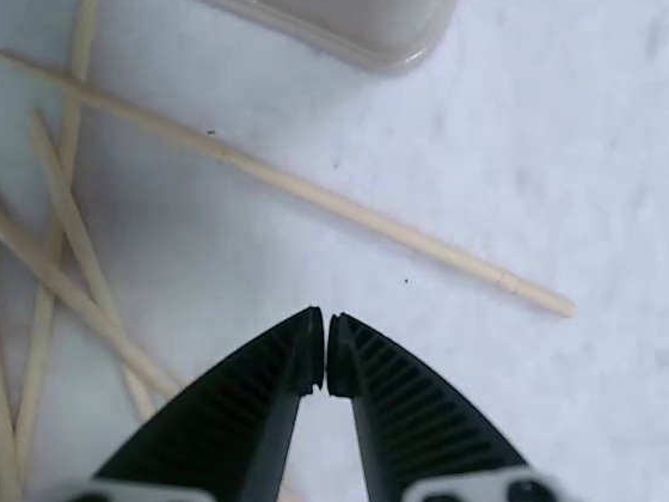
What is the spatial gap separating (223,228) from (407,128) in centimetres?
6.6

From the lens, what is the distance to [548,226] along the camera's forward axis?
16.5 centimetres

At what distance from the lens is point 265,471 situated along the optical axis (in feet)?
0.303

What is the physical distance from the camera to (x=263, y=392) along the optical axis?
102 mm

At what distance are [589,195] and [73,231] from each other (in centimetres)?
16.3

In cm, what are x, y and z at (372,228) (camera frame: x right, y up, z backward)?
(1.2, 0.7, -16.9)

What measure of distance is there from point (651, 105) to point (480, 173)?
0.055 m

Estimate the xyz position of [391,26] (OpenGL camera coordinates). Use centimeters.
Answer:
(1.5, 6.0, -14.5)

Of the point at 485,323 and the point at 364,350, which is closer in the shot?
the point at 364,350

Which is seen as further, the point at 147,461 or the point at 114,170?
the point at 114,170

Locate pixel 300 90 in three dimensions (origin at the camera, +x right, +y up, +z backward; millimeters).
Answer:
(-11, 50, -170)

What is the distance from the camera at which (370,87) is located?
168 mm

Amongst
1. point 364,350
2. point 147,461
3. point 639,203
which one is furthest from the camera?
point 639,203

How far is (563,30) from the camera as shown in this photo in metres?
0.162

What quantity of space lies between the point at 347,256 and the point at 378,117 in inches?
1.75

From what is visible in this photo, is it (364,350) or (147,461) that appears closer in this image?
(147,461)

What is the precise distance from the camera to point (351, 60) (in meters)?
0.167

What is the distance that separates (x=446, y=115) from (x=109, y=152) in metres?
0.107

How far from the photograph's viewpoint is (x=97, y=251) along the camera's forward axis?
17.8 centimetres

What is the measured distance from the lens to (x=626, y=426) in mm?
164

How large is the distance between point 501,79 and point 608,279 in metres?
0.070

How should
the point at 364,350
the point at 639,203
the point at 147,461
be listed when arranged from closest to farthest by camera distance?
the point at 147,461
the point at 364,350
the point at 639,203

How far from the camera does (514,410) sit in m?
0.167
